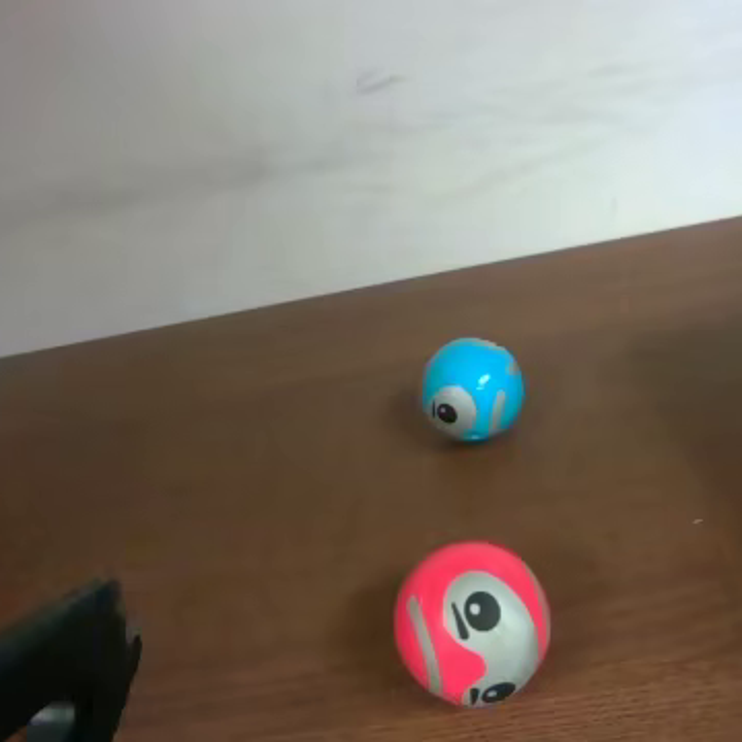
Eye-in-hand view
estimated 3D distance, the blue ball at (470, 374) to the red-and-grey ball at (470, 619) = 165 mm
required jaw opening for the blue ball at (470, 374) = 58 mm
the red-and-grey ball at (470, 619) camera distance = 227 mm
